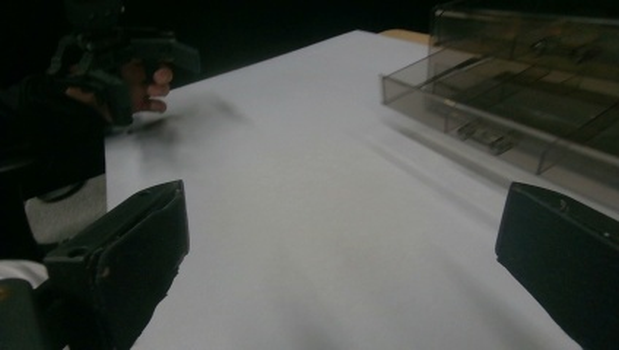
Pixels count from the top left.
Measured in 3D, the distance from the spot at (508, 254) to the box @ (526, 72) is 0.218 m.
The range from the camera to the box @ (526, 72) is 0.241 m.
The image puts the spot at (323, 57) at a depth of 0.553 m.
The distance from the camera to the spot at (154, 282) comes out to 0.071 m.
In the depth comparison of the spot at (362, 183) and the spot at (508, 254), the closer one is the spot at (508, 254).
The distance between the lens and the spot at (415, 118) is 0.274 m.
